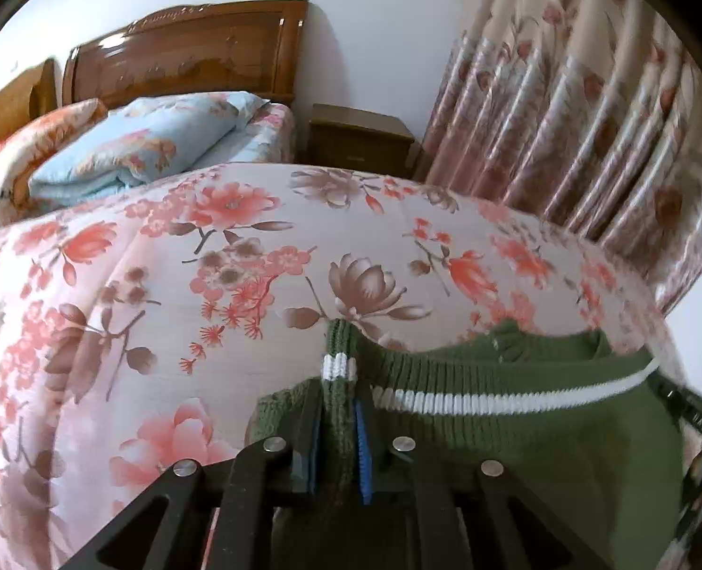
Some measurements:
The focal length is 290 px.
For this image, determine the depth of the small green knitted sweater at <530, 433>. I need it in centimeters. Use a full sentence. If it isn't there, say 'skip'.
Seen from the camera, the small green knitted sweater at <530, 433> lies at a depth of 12.1 cm.

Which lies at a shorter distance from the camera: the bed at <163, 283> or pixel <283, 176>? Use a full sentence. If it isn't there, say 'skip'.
Weighing the bed at <163, 283> against pixel <283, 176> for camera distance, the nearer is the bed at <163, 283>.

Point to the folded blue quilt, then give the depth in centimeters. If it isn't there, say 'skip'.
<144, 141>, 47.2 cm

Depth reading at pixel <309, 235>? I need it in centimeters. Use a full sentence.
Seen from the camera, pixel <309, 235> lies at a depth of 21.6 cm.

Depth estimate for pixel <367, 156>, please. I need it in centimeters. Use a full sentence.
The camera is separated from pixel <367, 156> by 122.7 cm.

